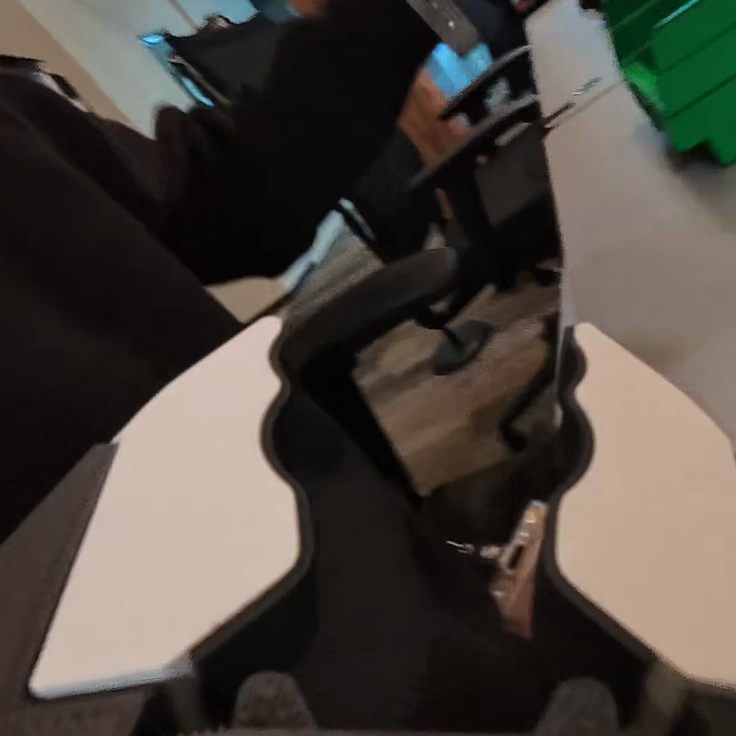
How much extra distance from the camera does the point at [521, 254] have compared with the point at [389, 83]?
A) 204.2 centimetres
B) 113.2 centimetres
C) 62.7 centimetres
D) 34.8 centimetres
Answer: C)
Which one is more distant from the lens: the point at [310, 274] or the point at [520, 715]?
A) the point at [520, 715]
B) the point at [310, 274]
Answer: B)
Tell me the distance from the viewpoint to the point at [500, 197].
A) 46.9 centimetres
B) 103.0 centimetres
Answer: B)
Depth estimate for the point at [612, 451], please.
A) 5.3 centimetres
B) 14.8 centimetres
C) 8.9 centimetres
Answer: C)
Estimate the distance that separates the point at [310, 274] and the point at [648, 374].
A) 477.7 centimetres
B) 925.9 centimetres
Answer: A)
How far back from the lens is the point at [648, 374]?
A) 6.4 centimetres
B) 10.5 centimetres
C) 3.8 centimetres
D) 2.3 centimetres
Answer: B)
